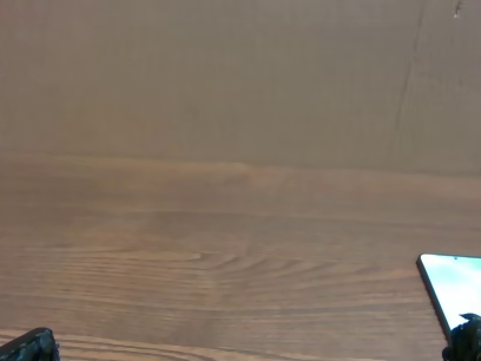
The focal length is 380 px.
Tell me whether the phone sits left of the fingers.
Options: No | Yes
No
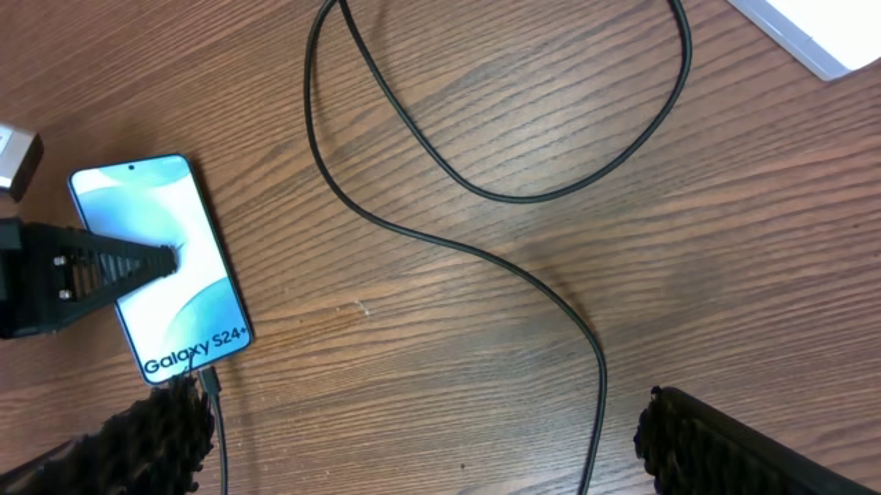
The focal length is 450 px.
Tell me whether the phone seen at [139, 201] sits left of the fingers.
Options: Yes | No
Yes
